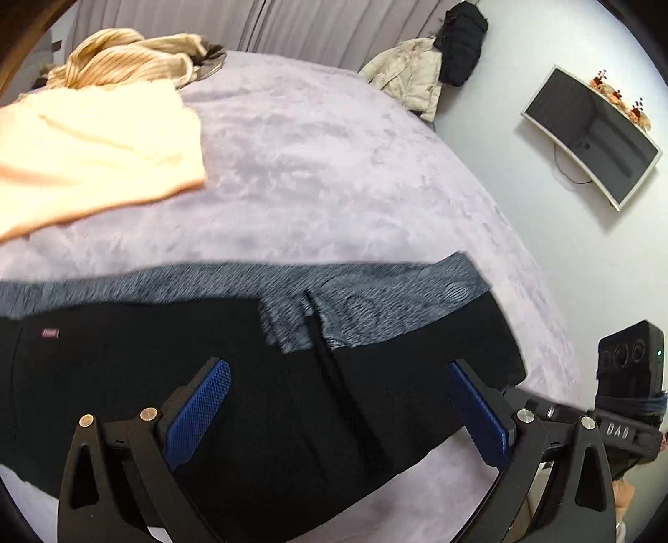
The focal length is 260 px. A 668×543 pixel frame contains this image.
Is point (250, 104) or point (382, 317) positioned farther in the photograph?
point (250, 104)

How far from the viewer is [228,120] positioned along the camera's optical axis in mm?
354

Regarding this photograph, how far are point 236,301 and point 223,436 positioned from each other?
100 millimetres

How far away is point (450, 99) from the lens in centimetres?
134.4

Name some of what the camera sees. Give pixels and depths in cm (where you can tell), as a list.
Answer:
- bed (334, 166): 37.3 cm
- peach garment (95, 166)
- black pants (250, 397): 15.6 cm
- wall screen (593, 133)

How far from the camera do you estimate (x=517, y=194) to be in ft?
3.530

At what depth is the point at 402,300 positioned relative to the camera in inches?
8.68

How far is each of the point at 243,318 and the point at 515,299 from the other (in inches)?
16.75

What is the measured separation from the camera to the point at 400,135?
1.971 feet

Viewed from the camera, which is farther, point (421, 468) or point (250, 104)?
point (250, 104)

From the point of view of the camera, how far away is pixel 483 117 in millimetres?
1159

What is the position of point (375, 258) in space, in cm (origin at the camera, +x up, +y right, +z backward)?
(3.1, 4.5, -28.9)

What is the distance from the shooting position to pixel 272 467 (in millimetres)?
135

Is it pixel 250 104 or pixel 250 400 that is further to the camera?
pixel 250 104

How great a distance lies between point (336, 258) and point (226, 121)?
32.5cm

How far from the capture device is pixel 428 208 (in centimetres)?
39.9

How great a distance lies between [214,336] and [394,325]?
0.141m

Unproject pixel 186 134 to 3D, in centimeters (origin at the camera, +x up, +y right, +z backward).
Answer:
(22.2, -22.0, -28.6)
